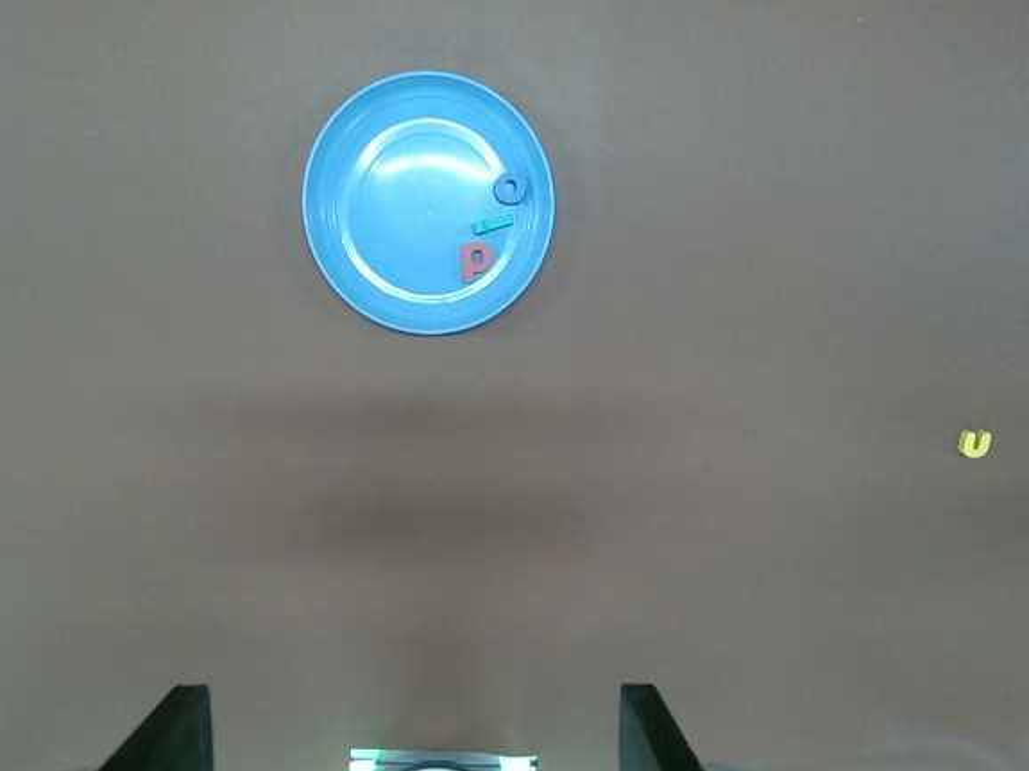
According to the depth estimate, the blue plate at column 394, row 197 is 0.559 m from the camera.
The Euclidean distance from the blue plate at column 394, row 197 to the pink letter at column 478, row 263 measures 0.086 m.
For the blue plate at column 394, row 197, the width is 0.200 m.
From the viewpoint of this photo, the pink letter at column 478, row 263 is 0.574 m away.
